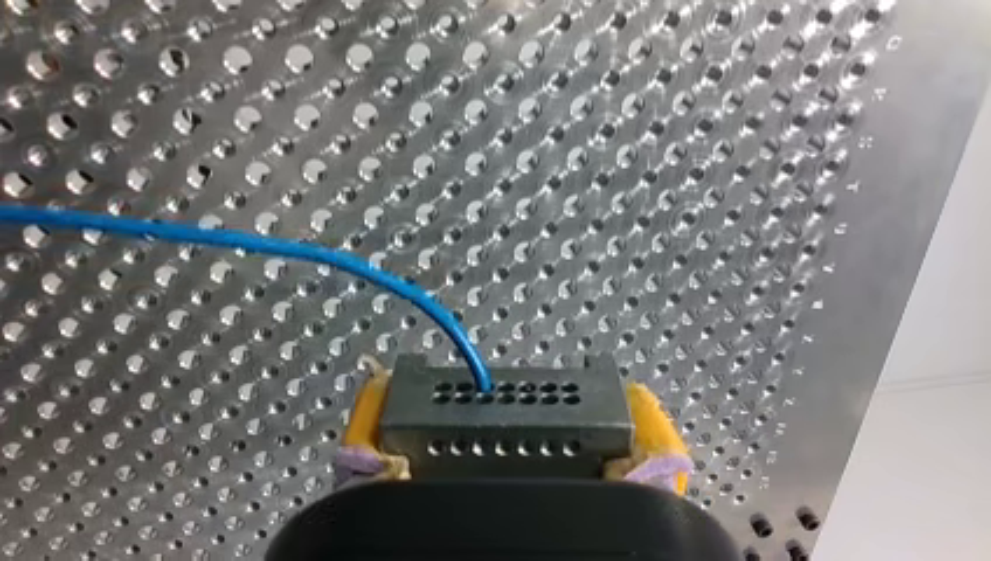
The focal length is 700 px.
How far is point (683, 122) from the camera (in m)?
0.275
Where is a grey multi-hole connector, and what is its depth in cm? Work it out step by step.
Pixel: (538, 428)
Edges: (382, 416), (629, 416)
Span in the image = 629 - 382 = 247 px
True span ~ 4.1 cm
Distance = focal length * true span / span in the image = 700 * 4.1 / 247 = 11.6 cm
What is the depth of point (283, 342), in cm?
29.7
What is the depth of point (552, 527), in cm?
8.1
